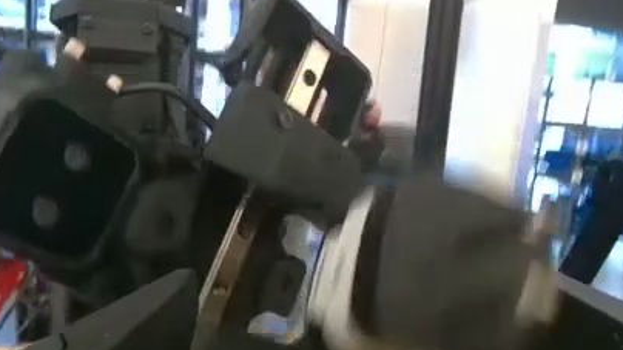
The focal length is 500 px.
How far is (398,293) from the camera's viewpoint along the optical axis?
0.291ft

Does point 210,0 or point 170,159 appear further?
point 210,0

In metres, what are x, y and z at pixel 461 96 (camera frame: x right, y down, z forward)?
(1.314, -0.683, 4.378)

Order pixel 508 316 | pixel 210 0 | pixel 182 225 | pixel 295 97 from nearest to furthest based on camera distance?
pixel 508 316 → pixel 182 225 → pixel 295 97 → pixel 210 0

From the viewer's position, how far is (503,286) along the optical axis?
9.0 centimetres

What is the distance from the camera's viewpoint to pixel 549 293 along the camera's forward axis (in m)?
0.091

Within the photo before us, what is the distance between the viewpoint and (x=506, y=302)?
0.090 meters

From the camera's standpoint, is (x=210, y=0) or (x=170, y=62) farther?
(x=210, y=0)

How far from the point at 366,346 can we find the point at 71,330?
0.048 meters

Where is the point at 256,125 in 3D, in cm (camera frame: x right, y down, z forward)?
(-1.6, -1.5, 15.0)

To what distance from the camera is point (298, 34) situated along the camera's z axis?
7.18 inches

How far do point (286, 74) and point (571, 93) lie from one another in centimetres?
520.3

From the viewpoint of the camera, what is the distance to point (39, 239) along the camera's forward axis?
14.1 cm

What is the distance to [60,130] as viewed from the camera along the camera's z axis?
0.145 meters

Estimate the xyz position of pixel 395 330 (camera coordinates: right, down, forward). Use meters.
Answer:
(0.015, 0.027, 0.087)

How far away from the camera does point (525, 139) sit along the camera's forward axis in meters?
4.203

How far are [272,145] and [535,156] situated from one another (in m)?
4.766

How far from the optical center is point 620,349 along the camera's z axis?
0.237ft

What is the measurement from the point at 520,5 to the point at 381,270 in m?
4.483

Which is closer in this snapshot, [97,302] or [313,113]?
[97,302]

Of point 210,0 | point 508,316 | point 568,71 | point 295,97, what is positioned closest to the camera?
point 508,316

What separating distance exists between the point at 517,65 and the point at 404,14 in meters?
1.042

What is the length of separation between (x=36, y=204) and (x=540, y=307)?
131 millimetres
